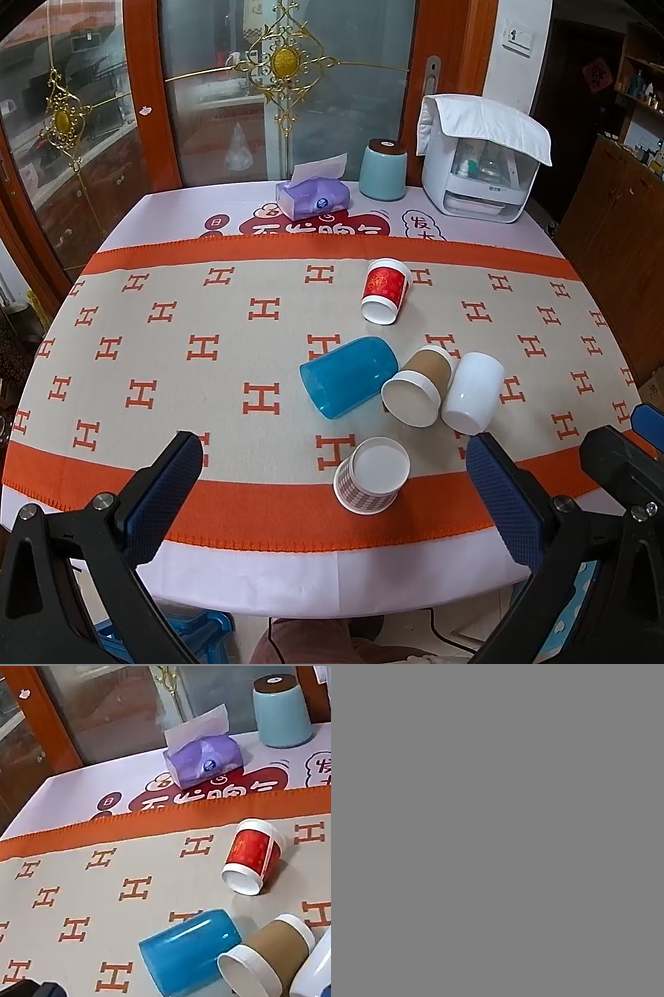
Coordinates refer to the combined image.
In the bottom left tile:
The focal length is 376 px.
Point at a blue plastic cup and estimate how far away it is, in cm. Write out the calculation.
Pixel: (189, 952)
Endpoints: (150, 975), (239, 932)
Size in pixels = √((239 − 150)² + (975 − 932)²) = 99 px
Physical size ≈ 10.1 cm
Distance = focal length × physical size ÷ size in pixels = 376 × 10.1 ÷ 99 = 38.4 cm
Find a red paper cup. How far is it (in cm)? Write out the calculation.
Pixel: (252, 857)
Endpoints: (234, 892), (269, 823)
Size in pixels = √((269 − 234)² + (892 − 823)²) = 77 px
Physical size ≈ 9.7 cm
Distance = focal length × physical size ÷ size in pixels = 376 × 9.7 ÷ 77 = 47.4 cm
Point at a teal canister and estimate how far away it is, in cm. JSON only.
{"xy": [281, 710], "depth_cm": 64.7}
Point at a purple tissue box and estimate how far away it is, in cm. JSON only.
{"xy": [203, 756], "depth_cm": 67.1}
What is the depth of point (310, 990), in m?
0.31
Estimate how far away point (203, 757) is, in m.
0.67
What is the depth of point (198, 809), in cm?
63.8
